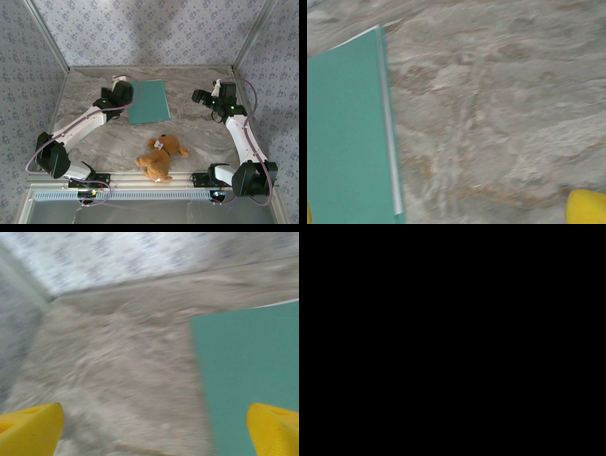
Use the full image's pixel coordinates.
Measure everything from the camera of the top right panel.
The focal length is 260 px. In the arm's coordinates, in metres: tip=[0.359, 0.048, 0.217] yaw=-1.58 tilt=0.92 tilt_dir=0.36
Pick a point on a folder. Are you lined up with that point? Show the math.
Folder: pixel (328, 139)
Spot straight below the gripper: (524, 210)
Gap right in the picture: about -0.277 m
Gap up in the picture: about 0.106 m
Picture right, in the arm's axes = (cos(yaw), sin(yaw)) = (cos(-1.58), sin(-1.58)) = (-0.009, -1.000)
Picture up, in the arm's axes = (-sin(yaw), cos(yaw)) = (1.000, -0.009)
Move = gap right * picture right + gap up * picture up = -0.277 * (-0.009, -1.000) + 0.106 * (1.000, -0.009) = (0.108, 0.276) m
Target = tip + move = (0.359, 0.048) + (0.108, 0.276) = (0.467, 0.324) m
Length of the move = sqrt(0.108^2 + 0.276^2) = 0.296 m
Lined up (within 0.02 m)? 0.296 >= 0.02, so no
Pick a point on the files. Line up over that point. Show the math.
Files: pixel (358, 38)
Spot straight below the gripper: (524, 210)
Gap right in the picture: about -0.235 m
Gap up in the picture: about 0.278 m
Picture right, in the arm's axes = (cos(yaw), sin(yaw)) = (cos(-1.58), sin(-1.58)) = (-0.009, -1.000)
Picture up, in the arm's axes = (-sin(yaw), cos(yaw)) = (1.000, -0.009)
Move = gap right * picture right + gap up * picture up = -0.235 * (-0.009, -1.000) + 0.278 * (1.000, -0.009) = (0.280, 0.232) m
Target = tip + move = (0.359, 0.048) + (0.280, 0.232) = (0.639, 0.280) m
Length of the move = sqrt(0.280^2 + 0.232^2) = 0.364 m
Lined up to begin with (within 0.02 m)? 0.364 >= 0.02, so no
